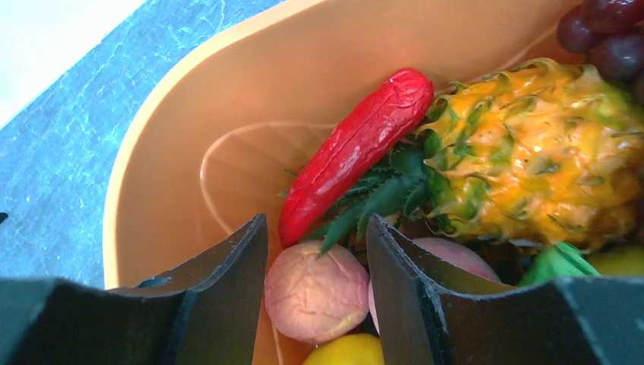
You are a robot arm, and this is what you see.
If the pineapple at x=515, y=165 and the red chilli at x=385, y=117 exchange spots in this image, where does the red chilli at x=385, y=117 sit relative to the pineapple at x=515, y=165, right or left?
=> Right.
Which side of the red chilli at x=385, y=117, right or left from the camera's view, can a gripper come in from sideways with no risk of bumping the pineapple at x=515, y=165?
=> Left.
